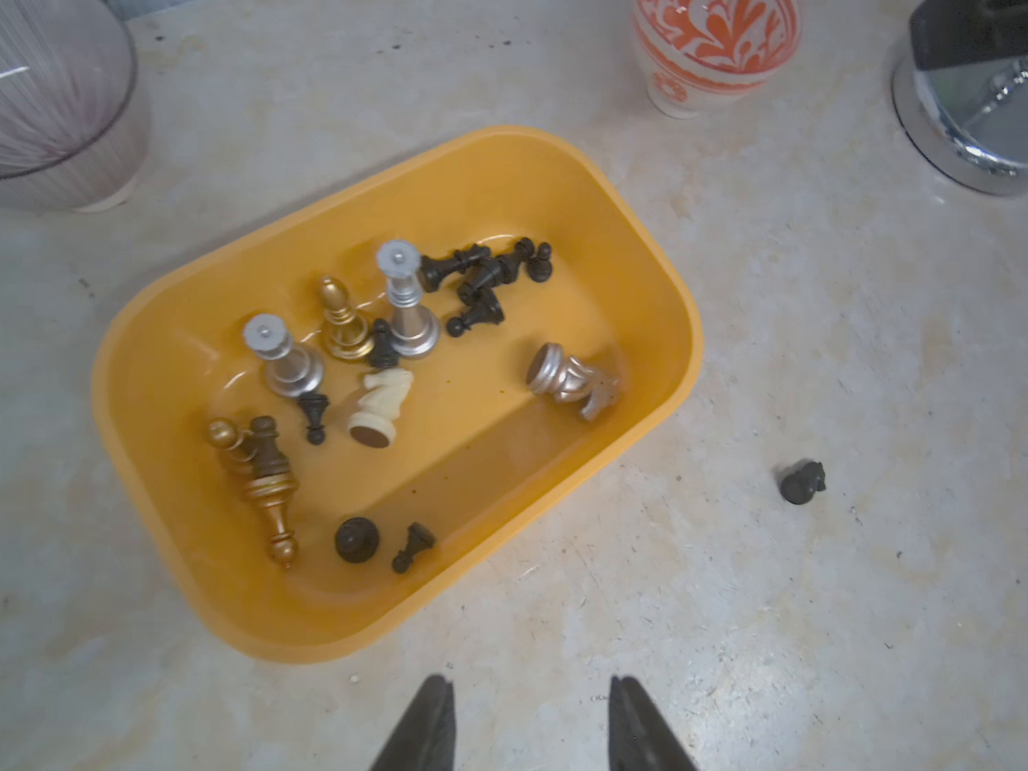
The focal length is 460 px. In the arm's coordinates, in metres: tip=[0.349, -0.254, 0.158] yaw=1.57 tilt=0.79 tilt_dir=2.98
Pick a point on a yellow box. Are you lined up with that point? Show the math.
Yellow box: at (491, 450)
Going straight down, the gripper lands at: (469, 626)
Error right in the image: about 0.009 m
Error up in the image: about 0.084 m
Image right, in the arm's axes = (cos(yaw), sin(yaw)) = (cos(1.57), sin(1.57)) = (0.001, 1.000)
Image up, in the arm's axes = (-sin(yaw), cos(yaw)) = (-1.000, 0.001)
Move = error right * image right + error up * image up = 0.009 * (0.001, 1.000) + 0.084 * (-1.000, 0.001) = (-0.084, 0.009) m
New position = tip + move = (0.349, -0.254) + (-0.084, 0.009) = (0.265, -0.245) m
Length of the move = sqrt((-0.084)^2 + 0.009^2) = 0.084 m
Lined up (within 0.02 m)? 0.084 >= 0.02, so no
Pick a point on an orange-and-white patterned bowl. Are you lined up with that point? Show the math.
Orange-and-white patterned bowl: at (709, 46)
Going straight down, the gripper lands at: (469, 626)
Error right in the image: about 0.158 m
Error up in the image: about 0.361 m
Image right, in the arm's axes = (cos(yaw), sin(yaw)) = (cos(1.57), sin(1.57)) = (0.001, 1.000)
Image up, in the arm's axes = (-sin(yaw), cos(yaw)) = (-1.000, 0.001)
Move = error right * image right + error up * image up = 0.158 * (0.001, 1.000) + 0.361 * (-1.000, 0.001) = (-0.361, 0.158) m
New position = tip + move = (0.349, -0.254) + (-0.361, 0.158) = (-0.012, -0.096) m
Length of the move = sqrt((-0.361)^2 + 0.158^2) = 0.394 m
Lined up (within 0.02 m)? 0.394 >= 0.02, so no
